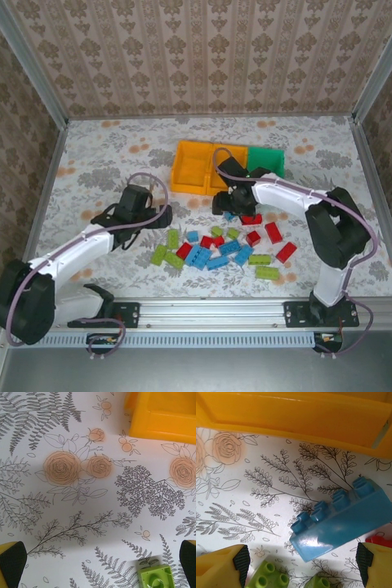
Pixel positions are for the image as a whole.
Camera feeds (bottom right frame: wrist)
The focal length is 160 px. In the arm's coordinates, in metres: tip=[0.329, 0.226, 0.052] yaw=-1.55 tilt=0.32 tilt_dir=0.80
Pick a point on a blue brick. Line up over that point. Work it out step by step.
Blue brick: pixel (344, 518)
Going straight down, the gripper lands at: (308, 537)
Error right in the image ≈ 0.024 m
Error up in the image ≈ 0.015 m
Image right, in the arm's axes = (cos(yaw), sin(yaw)) = (cos(-1.55), sin(-1.55)) = (0.021, -1.000)
Image up, in the arm's axes = (-sin(yaw), cos(yaw)) = (1.000, 0.021)
Move = error right × image right + error up × image up = 0.024 × (0.021, -1.000) + 0.015 × (1.000, 0.021) = (0.016, -0.024) m
New position = tip + move = (0.329, 0.226) + (0.016, -0.024) = (0.345, 0.202) m
Distance to move = √(0.016² + (-0.024)²) = 0.029 m
Lined up before moving (within 0.02 m)? 0.029 ≥ 0.02, so no
